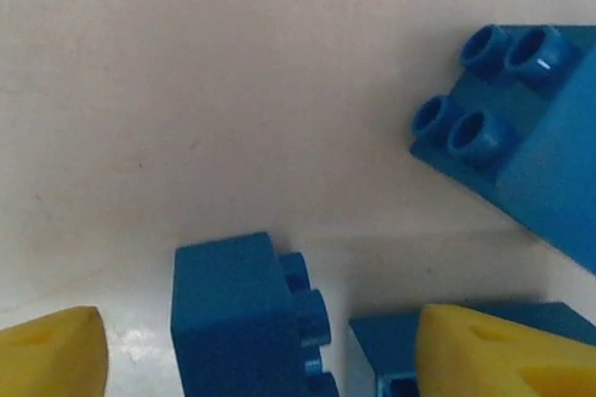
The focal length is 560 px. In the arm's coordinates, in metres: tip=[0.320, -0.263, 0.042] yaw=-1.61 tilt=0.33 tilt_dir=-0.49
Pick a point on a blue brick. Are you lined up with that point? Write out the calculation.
Blue brick: pixel (243, 363)
Where the gripper would land: (260, 335)
Offset right in the picture ≈ -0.004 m
Offset up in the picture ≈ 0.000 m
Picture right, in the arm's axes = (cos(yaw), sin(yaw)) = (cos(-1.61), sin(-1.61)) = (-0.039, -0.999)
Picture up, in the arm's axes = (-sin(yaw), cos(yaw)) = (0.999, -0.039)
Move = offset right × picture right + offset up × picture up = -0.004 × (-0.039, -0.999) + 0.000 × (0.999, -0.039) = (0.000, 0.004) m
Target = tip + move = (0.320, -0.263) + (0.000, 0.004) = (0.320, -0.259) m
Distance to move = √(0.000² + 0.004²) = 0.004 m
Lined up (within 0.02 m)? 0.004 < 0.02, so yes
